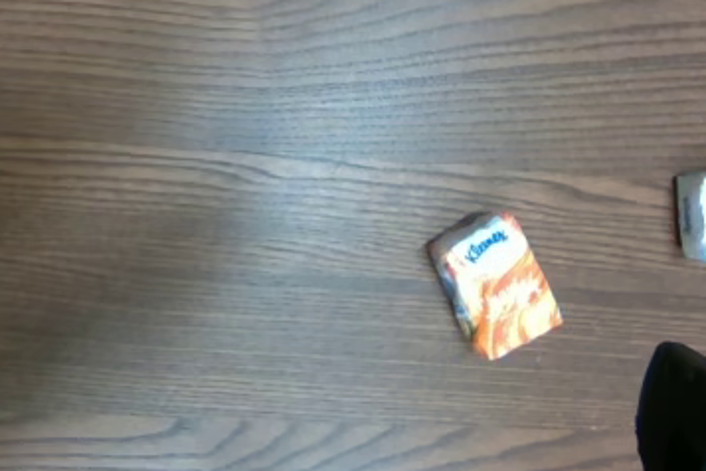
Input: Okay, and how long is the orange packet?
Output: about 7.8 cm
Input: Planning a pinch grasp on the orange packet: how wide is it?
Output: about 5.4 cm
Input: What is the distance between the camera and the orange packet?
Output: about 37.5 cm
